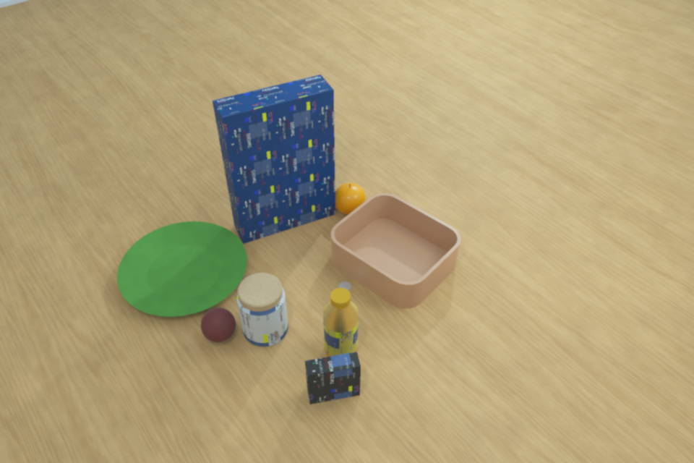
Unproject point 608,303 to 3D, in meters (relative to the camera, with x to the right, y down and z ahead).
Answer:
(0.459, 0.126, 1.076)

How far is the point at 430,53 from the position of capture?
1700mm

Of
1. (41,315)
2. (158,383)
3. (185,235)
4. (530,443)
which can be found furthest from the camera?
(185,235)

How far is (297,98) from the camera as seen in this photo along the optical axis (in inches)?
39.85

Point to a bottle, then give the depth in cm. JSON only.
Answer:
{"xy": [340, 324], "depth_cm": 91.9}

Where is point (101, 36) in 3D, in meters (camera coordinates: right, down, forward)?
(-0.706, -0.560, 1.763)

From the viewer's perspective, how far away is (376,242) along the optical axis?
3.857 feet

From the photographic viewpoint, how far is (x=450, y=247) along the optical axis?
1.144 meters

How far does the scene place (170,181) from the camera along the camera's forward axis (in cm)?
130.6

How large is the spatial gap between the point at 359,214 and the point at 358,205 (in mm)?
44

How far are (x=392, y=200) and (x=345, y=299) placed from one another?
13.20 inches

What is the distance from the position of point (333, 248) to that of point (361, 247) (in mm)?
79

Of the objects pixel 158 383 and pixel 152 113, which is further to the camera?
pixel 152 113

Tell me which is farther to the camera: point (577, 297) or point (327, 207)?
point (327, 207)

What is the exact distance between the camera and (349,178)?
1316 millimetres

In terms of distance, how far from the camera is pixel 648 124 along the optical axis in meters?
1.462

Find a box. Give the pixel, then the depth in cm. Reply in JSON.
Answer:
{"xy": [333, 377], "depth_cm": 89.6}

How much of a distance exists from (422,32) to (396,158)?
0.600 m

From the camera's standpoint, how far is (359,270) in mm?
1082
